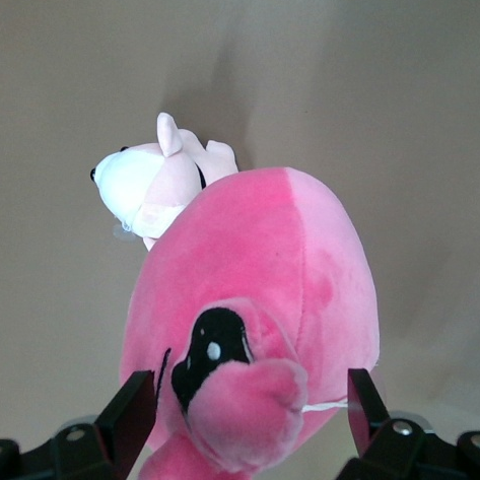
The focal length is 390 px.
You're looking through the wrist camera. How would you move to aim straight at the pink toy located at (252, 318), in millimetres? 2 mm right; 35 mm up.
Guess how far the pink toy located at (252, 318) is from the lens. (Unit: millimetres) 135 mm.
